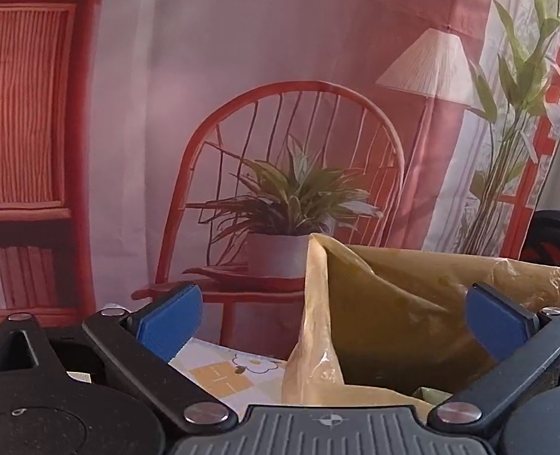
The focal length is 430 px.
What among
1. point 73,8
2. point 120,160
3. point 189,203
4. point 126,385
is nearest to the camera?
point 126,385

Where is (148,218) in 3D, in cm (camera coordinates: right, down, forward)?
(-19.0, -1.1, 59.6)

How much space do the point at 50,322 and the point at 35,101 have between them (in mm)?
331

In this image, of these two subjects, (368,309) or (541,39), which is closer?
(368,309)

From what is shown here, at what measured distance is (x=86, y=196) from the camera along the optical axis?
0.53 metres

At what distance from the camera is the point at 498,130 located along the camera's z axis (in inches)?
31.42

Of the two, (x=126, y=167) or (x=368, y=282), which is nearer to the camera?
(x=368, y=282)

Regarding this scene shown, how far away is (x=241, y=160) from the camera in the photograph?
60.9 cm

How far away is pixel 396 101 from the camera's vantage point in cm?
66.4

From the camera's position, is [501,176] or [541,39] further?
[501,176]

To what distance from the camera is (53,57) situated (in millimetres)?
433

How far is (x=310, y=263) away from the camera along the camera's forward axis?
30.3 cm

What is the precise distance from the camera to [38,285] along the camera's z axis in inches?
21.82

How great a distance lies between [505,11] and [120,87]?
694 mm

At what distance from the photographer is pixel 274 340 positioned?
0.79 metres

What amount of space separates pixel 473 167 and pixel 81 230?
73.8 cm

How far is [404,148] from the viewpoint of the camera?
0.72 meters

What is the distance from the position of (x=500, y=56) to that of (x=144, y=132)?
0.66 metres

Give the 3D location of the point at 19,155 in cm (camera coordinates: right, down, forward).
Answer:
(-33.6, -8.2, 46.9)

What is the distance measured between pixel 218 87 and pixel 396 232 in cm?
45.2

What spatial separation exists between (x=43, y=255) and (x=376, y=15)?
0.60 metres

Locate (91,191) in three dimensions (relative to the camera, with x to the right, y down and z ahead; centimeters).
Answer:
(-25.4, -4.3, 53.5)

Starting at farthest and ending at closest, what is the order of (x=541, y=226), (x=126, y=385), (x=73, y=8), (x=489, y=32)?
(x=541, y=226) → (x=489, y=32) → (x=73, y=8) → (x=126, y=385)
